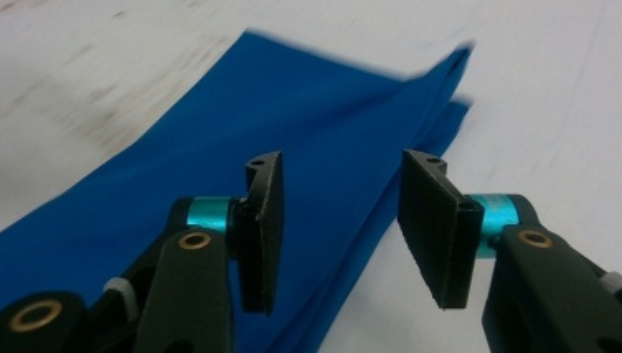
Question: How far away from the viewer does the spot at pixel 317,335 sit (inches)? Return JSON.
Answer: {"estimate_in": 5.6}

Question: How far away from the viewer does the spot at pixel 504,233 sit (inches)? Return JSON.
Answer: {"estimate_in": 2.8}

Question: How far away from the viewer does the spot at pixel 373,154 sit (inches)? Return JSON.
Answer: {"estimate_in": 7.3}

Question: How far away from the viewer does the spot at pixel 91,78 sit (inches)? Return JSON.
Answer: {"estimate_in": 11.1}

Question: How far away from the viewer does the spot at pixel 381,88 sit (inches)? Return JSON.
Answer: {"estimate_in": 8.5}

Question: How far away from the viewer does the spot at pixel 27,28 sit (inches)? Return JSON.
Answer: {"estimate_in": 14.0}

